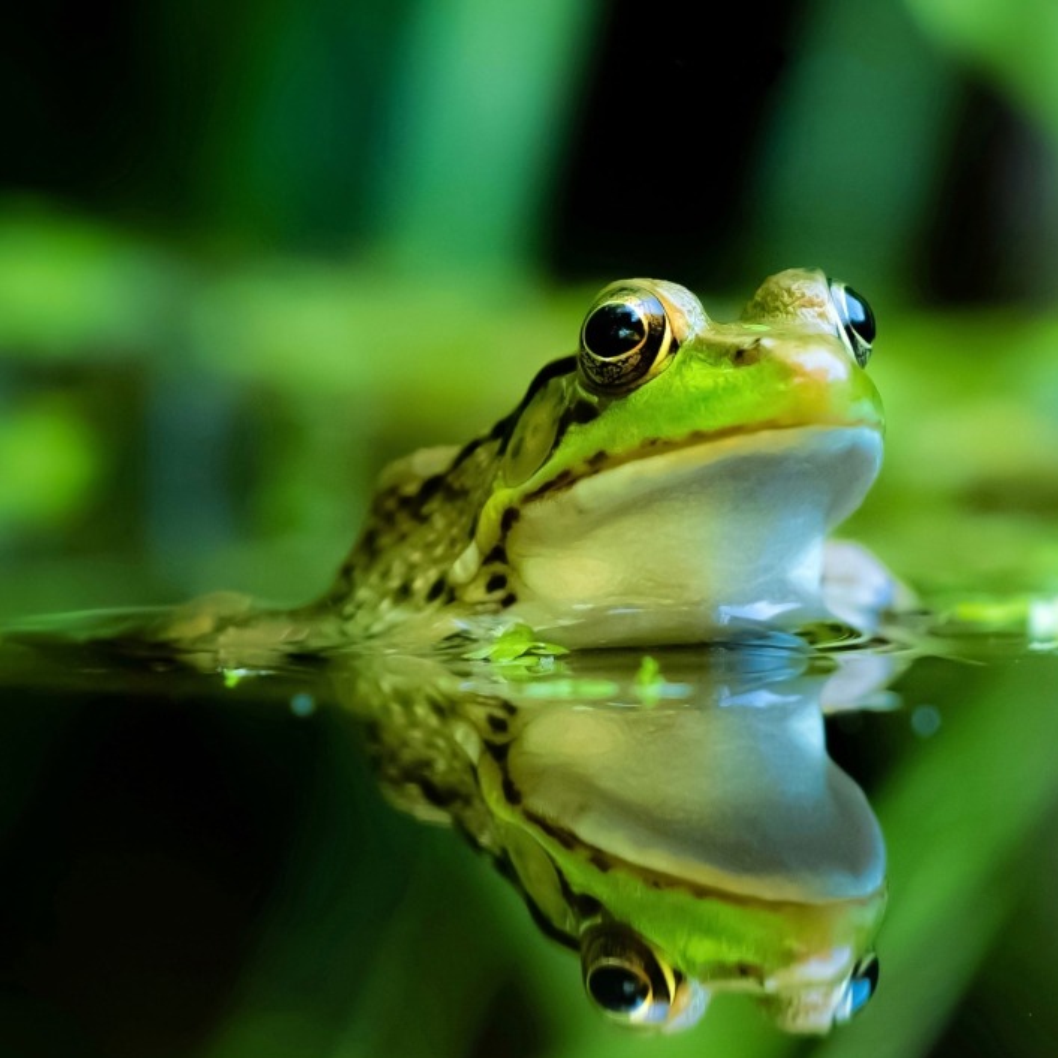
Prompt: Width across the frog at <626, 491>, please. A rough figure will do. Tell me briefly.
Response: The span of the frog at <626, 491> from edge to edge is 1 inch.

